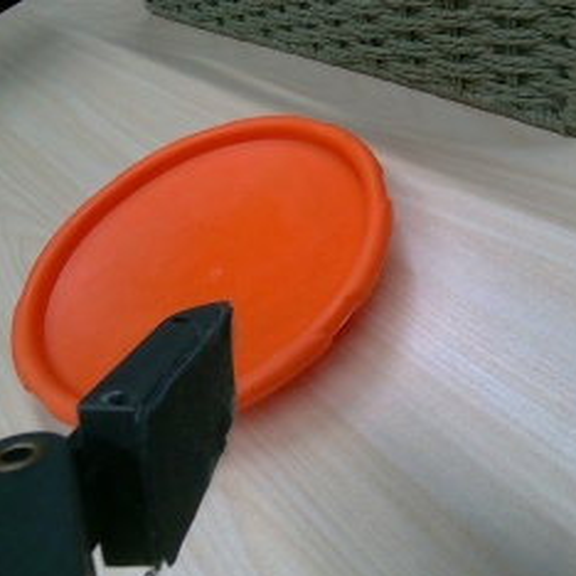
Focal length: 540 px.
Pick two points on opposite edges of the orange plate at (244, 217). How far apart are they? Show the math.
Physical span ≈ 14.2 cm
Edges: (43, 398), (370, 153)
Span in pixels = sqrt((370 - 43)^2 + (398 - 153)^2) = 409 px
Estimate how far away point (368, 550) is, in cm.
13.9
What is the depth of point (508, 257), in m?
0.184
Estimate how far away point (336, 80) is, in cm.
28.7
